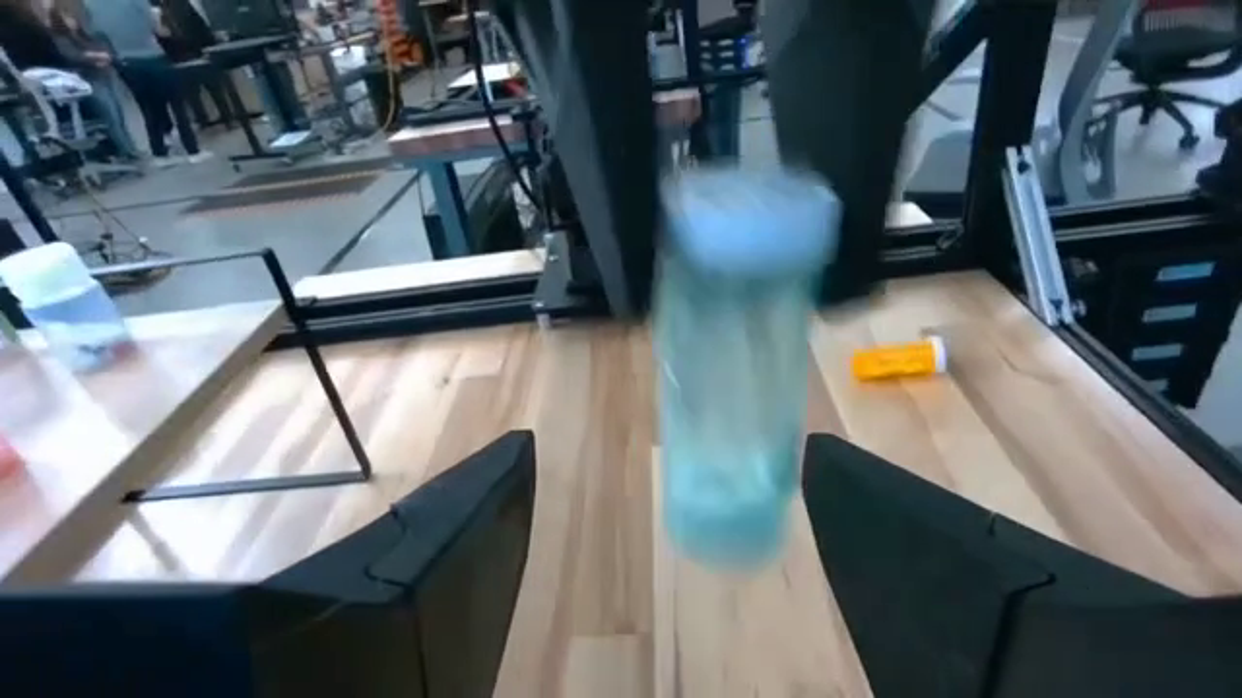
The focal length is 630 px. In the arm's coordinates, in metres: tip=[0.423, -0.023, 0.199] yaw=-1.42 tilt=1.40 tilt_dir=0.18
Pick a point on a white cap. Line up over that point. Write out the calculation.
White cap: at (45, 274)
Where the gripper would land: below the picture
Offset right in the picture ≈ -0.302 m
Offset up in the picture ≈ 0.201 m
Picture right, in the arm's axes = (cos(yaw), sin(yaw)) = (cos(-1.42), sin(-1.42)) = (0.150, -0.989)
Picture up, in the arm's axes = (-sin(yaw), cos(yaw)) = (0.989, 0.150)
Move = offset right × picture right + offset up × picture up = -0.302 × (0.150, -0.989) + 0.201 × (0.989, 0.150) = (0.153, 0.329) m
Target = tip + move = (0.423, -0.023) + (0.153, 0.329) = (0.576, 0.306) m
Length of the move = √(0.153² + 0.329²) = 0.363 m
Lined up to begin with (within 0.02 m)? 0.363 ≥ 0.02, so no
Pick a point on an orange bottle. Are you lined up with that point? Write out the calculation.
Orange bottle: at (920, 357)
Where the gripper would land: below the picture
Offset right in the picture ≈ 0.176 m
Offset up in the picture ≈ 0.307 m
Picture right, in the arm's axes = (cos(yaw), sin(yaw)) = (cos(-1.42), sin(-1.42)) = (0.150, -0.989)
Picture up, in the arm's axes = (-sin(yaw), cos(yaw)) = (0.989, 0.150)
Move = offset right × picture right + offset up × picture up = 0.176 × (0.150, -0.989) + 0.307 × (0.989, 0.150) = (0.330, -0.128) m
Target = tip + move = (0.423, -0.023) + (0.330, -0.128) = (0.753, -0.151) m
Length of the move = √(0.330² + (-0.128)²) = 0.354 m
Lined up (within 0.02 m)? 0.354 ≥ 0.02, so no
